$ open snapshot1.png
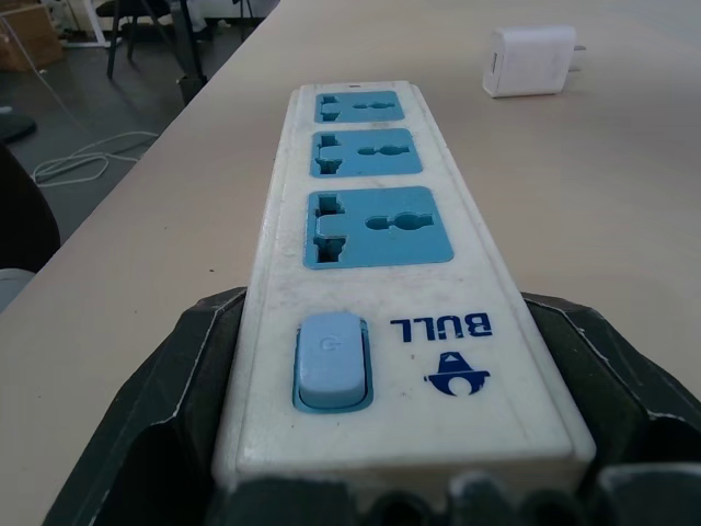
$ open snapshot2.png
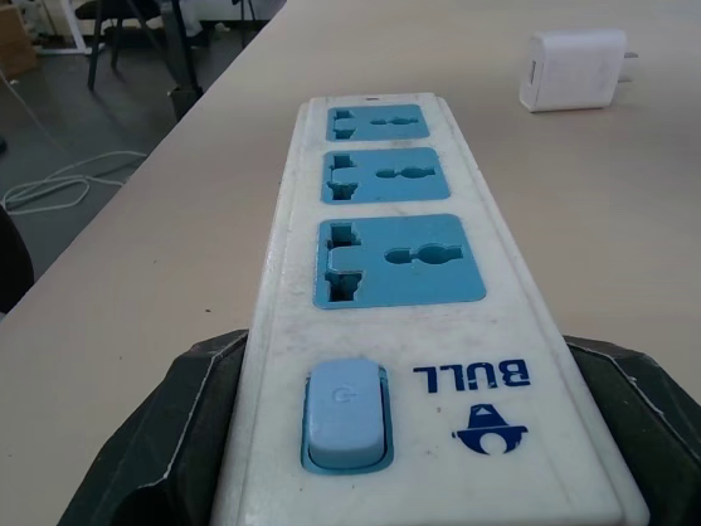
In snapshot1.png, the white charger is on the right.
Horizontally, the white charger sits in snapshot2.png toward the right.
